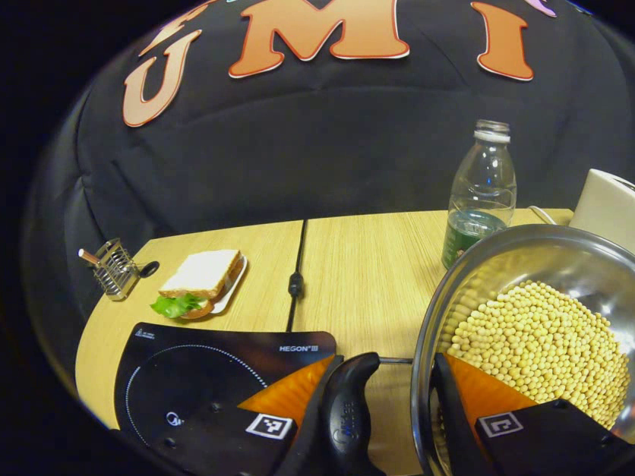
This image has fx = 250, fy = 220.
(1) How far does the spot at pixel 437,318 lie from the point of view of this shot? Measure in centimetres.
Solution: Approximately 11.2 centimetres.
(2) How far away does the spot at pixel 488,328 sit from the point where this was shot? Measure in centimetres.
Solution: Approximately 13.7 centimetres.
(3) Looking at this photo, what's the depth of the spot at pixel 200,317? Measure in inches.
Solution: Approximately 12.0 inches.
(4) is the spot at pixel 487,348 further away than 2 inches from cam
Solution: Yes.
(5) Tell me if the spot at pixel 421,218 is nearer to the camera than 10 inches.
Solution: No.
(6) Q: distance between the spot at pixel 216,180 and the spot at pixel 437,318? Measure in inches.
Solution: Approximately 20.7 inches.
